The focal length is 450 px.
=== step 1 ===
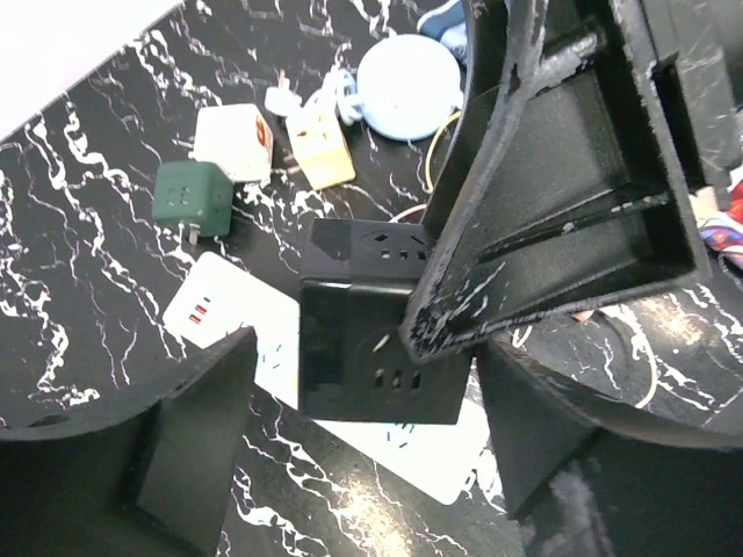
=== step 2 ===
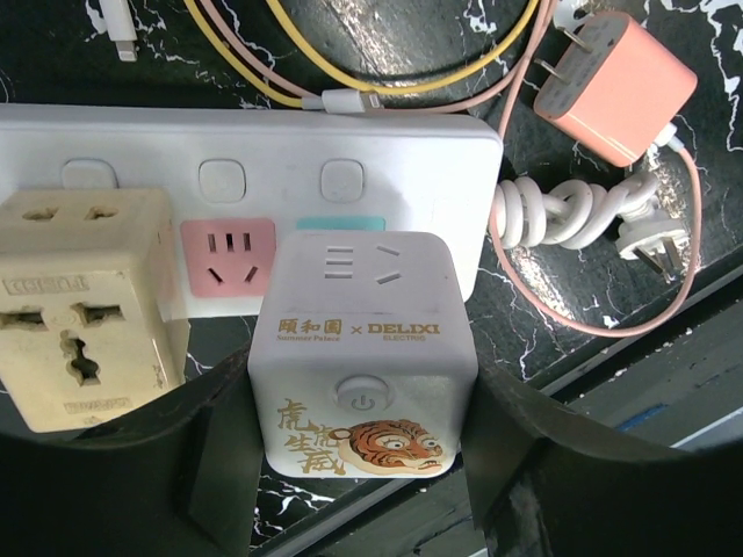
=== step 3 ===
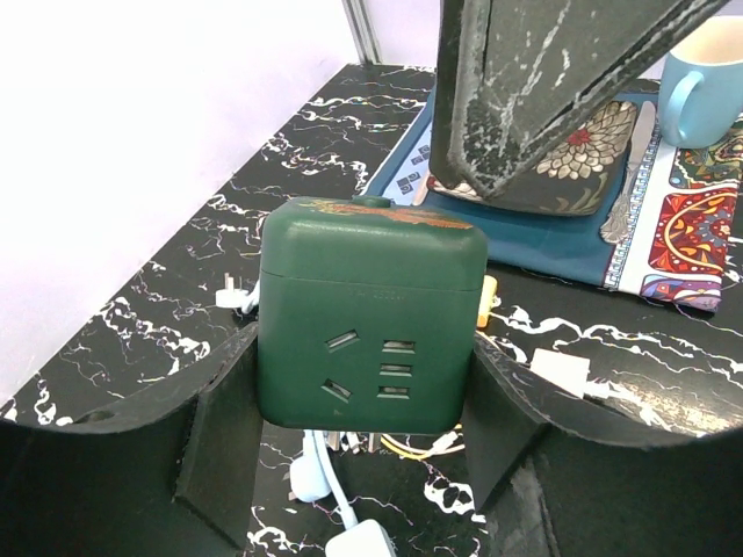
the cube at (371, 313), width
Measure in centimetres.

Close to 5.4 cm.

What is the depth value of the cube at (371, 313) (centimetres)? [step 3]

11.1 cm.

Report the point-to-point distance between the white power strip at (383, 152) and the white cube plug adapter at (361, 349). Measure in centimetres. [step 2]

About 8.3 cm, straight-line.

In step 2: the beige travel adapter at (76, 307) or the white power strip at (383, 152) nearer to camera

I'd say the beige travel adapter.

